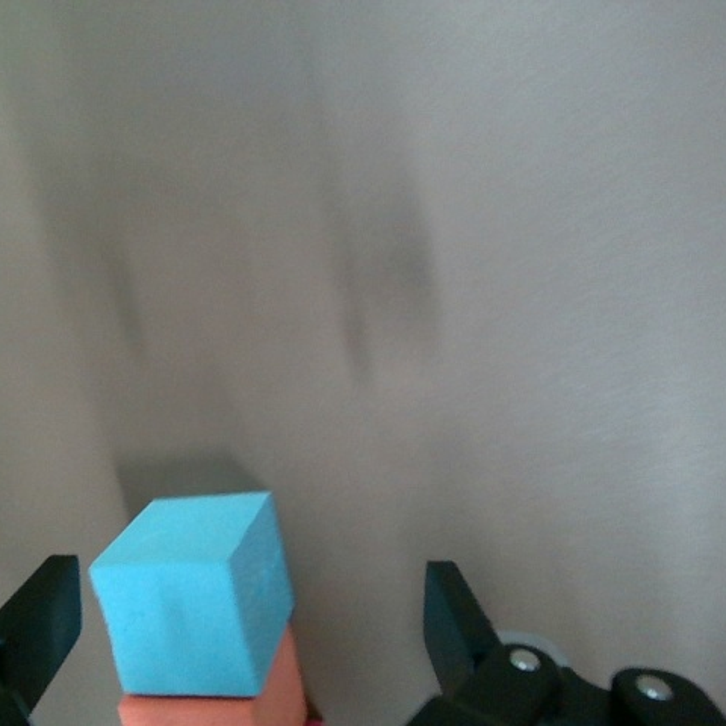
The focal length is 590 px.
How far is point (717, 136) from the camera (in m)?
0.194
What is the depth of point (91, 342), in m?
0.273
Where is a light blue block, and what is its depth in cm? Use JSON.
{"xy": [194, 596], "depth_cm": 21.4}
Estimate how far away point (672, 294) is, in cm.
20.8
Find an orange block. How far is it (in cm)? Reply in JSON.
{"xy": [277, 699], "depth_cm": 25.6}
